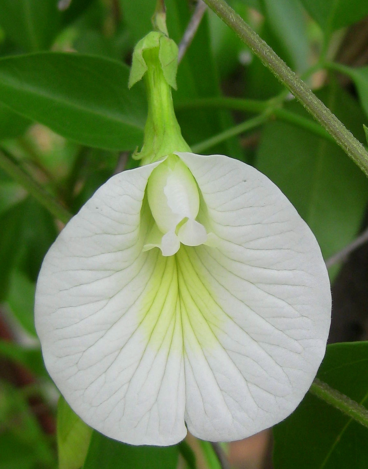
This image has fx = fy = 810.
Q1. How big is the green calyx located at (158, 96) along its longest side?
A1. ~2 cm

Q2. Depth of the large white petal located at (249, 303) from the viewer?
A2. ~11 cm

